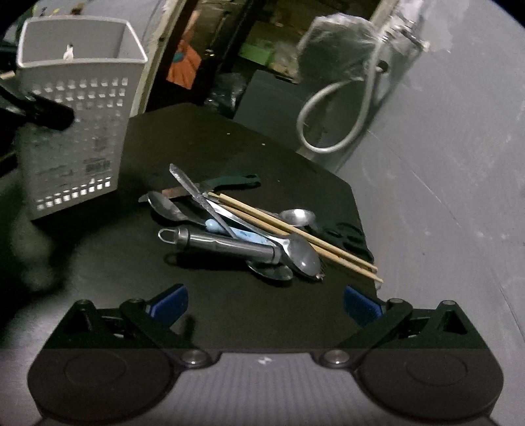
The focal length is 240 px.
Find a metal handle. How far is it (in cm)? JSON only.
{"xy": [184, 238], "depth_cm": 19.9}
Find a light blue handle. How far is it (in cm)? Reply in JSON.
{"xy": [248, 235], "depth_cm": 24.6}
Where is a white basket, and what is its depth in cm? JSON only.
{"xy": [68, 167], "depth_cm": 15.3}
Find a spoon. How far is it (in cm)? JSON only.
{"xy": [305, 261], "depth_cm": 25.8}
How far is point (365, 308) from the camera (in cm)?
9.8
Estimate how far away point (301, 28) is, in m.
1.47
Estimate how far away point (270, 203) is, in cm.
34.4
